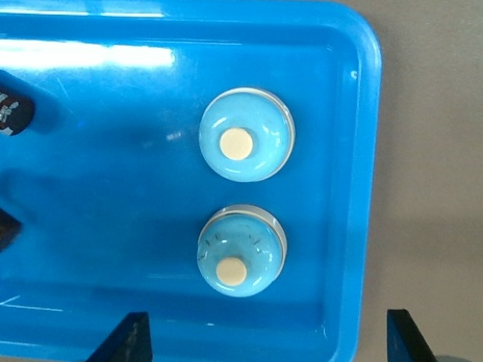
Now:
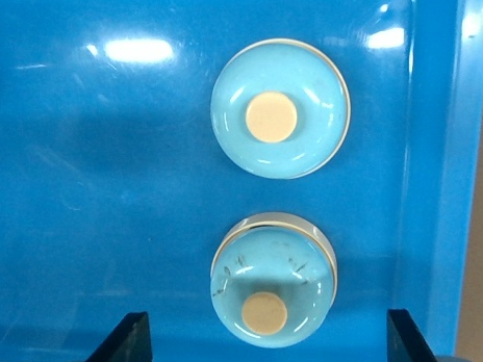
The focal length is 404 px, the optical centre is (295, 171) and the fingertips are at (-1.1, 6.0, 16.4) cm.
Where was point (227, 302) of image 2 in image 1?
[207, 263]
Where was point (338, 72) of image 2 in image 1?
[285, 110]
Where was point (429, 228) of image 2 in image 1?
[342, 215]
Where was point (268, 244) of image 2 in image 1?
[235, 226]
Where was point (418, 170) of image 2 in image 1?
[338, 175]
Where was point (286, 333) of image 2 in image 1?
[247, 285]
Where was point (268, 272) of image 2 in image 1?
[235, 244]
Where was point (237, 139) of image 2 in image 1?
[215, 156]
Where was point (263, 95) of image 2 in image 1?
[231, 129]
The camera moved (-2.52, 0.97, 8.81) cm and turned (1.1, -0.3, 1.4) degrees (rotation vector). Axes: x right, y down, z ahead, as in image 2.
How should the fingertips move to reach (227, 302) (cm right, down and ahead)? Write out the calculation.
In image 1: (207, 263)
Lens distortion: small
Without the rotation = (207, 263) rotated by (-1.1, 0.3, -1.4) degrees = (211, 273)
Shift in y = 273 - 302 = -29 px
Pixels from centre = 273 - 171 = 102 px
Depth = (focal length * move down - pixels from centre * move ahead) / shift = (404 * 0.97 - 102 * 8.81) / (-29) = (391.88 - 898.62) / (-29) = -506.74 / (-29) = 17.5 cm
Right of the camera = (x - centre x) * depth / focal length = (227 - 295) * 17.5 / 404 = -2.9 cm
Down from the camera = (y - centre y) * depth / focal length = (302 - 171) * 17.5 / 404 = 5.7 cm
Offset = (right, down, depth) - fingertips = (-2.9, 5.7, 17.5) - (-1.1, 6.0, 16.4) = (-1.8, -0.3, 1.1) cm
Would the fingertips close on that exact spot? maybe
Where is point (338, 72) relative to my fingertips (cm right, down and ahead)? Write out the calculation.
In image 1: (285, 110)
Lens distortion: small
Without the rotation = (285, 110) rotated by (-1.1, 0.3, -1.4) degrees = (286, 118)
Shift in x = 286 - 338 = -52 px
Pixels from centre = 286 - 295 = -9 px
Depth = (focal length * move right - pixels from centre * move ahead) / shift = (404 * (-2.52) - (-9) * 8.81) / (-52) = (-1018.08 - (-79.29)) / (-52) = -938.79 / (-52) = 18.1 cm
Right of the camera = (x - centre x) * depth / focal length = (338 - 295) * 18.1 / 404 = 1.9 cm
Down from the camera = (y - centre y) * depth / focal length = (72 - 171) * 18.1 / 404 = -4.4 cm
Offset = (right, down, depth) - fingertips = (1.9, -4.4, 18.1) - (-1.1, 6.0, 16.4) = (3.0, -10.4, 1.7) cm
Would the fingertips close on that exact spot? no
